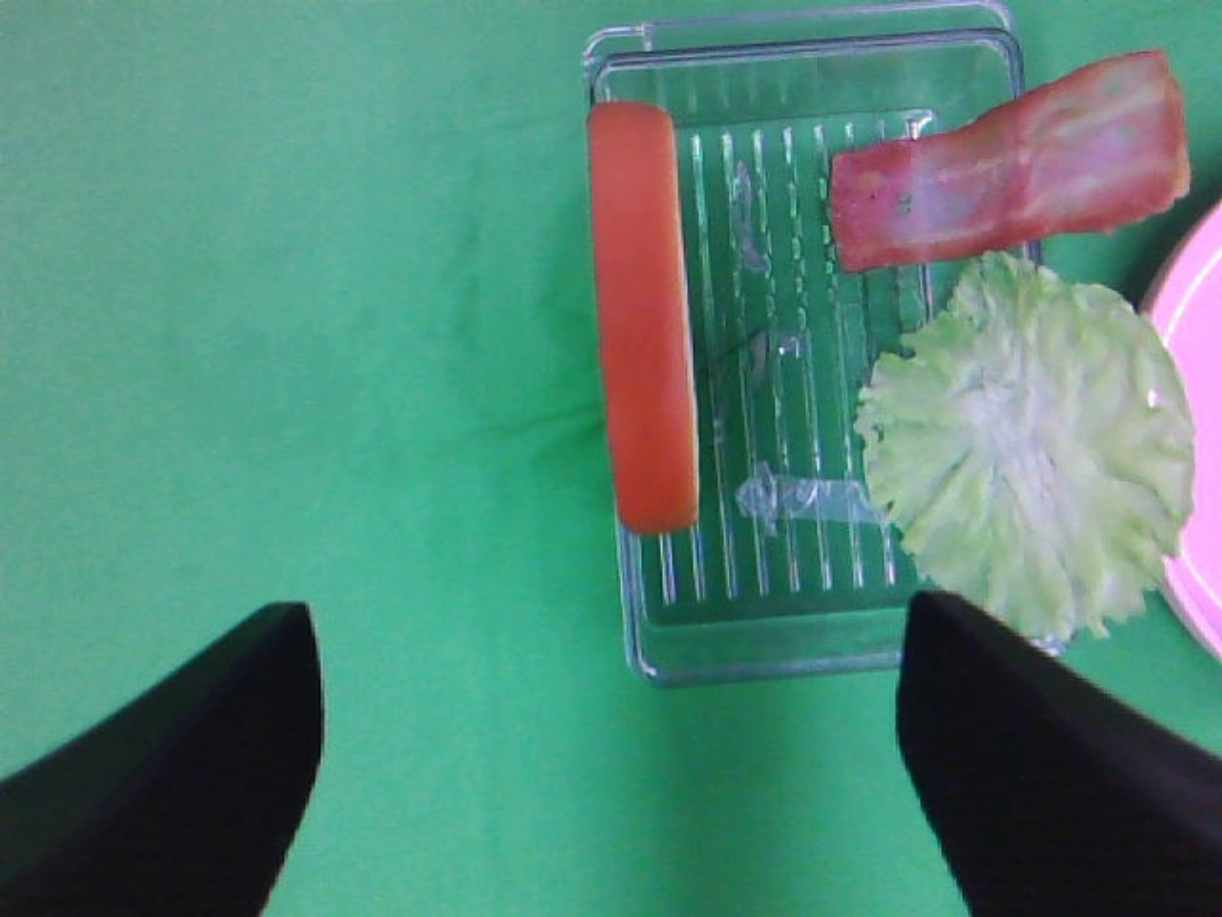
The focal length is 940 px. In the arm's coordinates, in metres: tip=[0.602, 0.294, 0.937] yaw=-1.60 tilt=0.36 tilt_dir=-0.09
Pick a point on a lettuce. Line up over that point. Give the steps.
Lettuce: pixel (1033, 449)
Going straight down, the gripper lands at: (581, 504)
Error right in the picture ≈ 0.136 m
Error up in the picture ≈ 0.023 m
Picture right, in the arm's axes = (cos(yaw), sin(yaw)) = (cos(-1.60), sin(-1.60)) = (-0.029, -1.000)
Picture up, in the arm's axes = (-sin(yaw), cos(yaw)) = (1.000, -0.029)
Move = error right × picture right + error up × picture up = 0.136 × (-0.029, -1.000) + 0.023 × (1.000, -0.029) = (0.019, -0.137) m
Target = tip + move = (0.602, 0.294) + (0.019, -0.137) = (0.621, 0.157) m
Length of the move = √(0.019² + (-0.137)²) = 0.138 m
Lined up before moving (within 0.02 m)? 0.138 ≥ 0.02, so no
